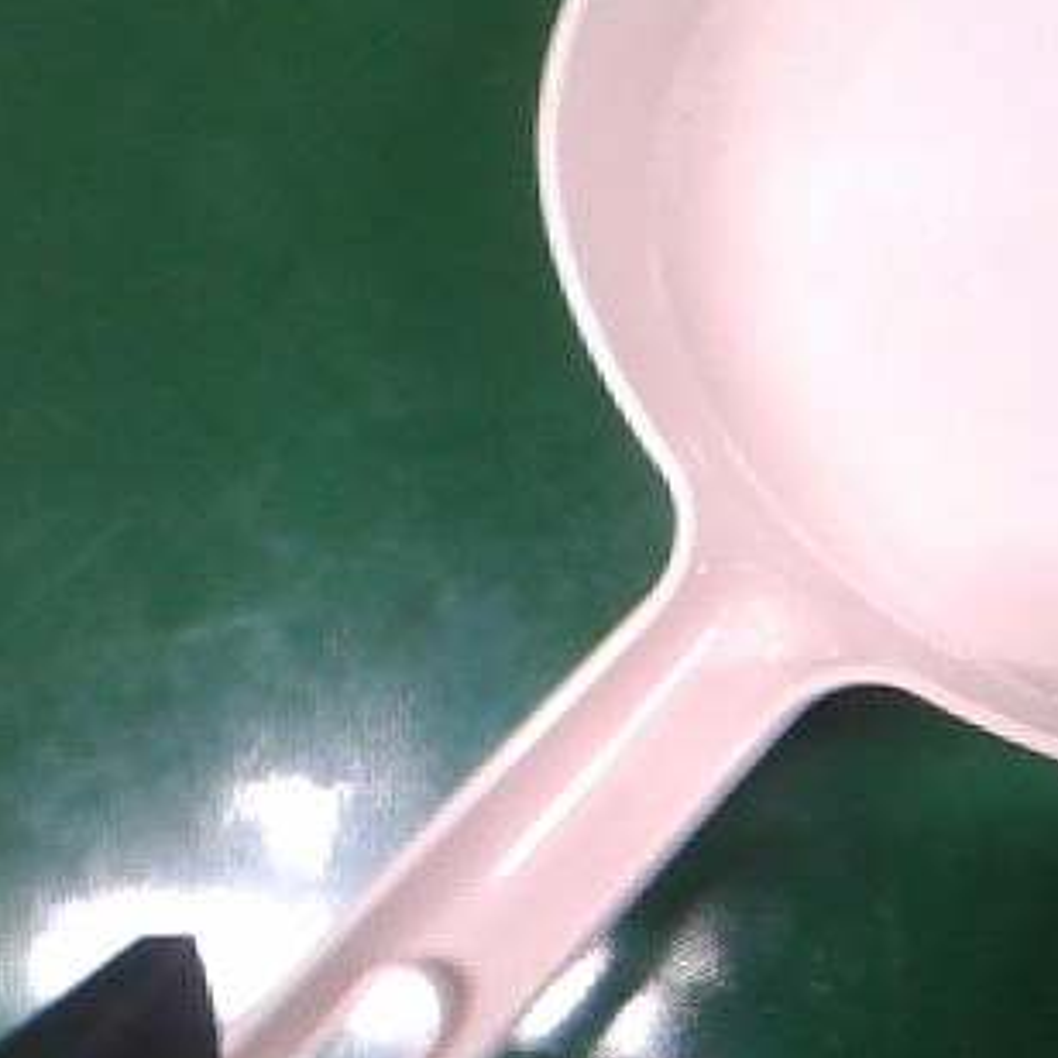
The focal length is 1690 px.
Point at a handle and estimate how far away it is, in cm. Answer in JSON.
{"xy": [644, 736], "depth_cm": 25.7}
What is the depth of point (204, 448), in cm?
34.6
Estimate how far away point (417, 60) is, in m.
0.351
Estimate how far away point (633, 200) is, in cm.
32.5
